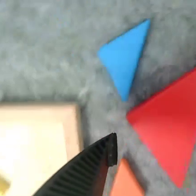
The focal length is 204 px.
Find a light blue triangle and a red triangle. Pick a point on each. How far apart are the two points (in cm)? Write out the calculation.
Light blue triangle: at (124, 56), depth ≈ 12.5 cm
Red triangle: at (174, 119), depth ≈ 13.7 cm
Offset in the image plane ≈ 5.2 cm
Depth offset = 13.7 - 12.5 = 1.2 cm
Total distance = √(offset in the image plane² + depth offset²) = √(5.2² + 1.2²) = 5.3 cm
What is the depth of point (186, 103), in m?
0.133
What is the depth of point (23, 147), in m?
0.155
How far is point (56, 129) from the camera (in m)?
0.149
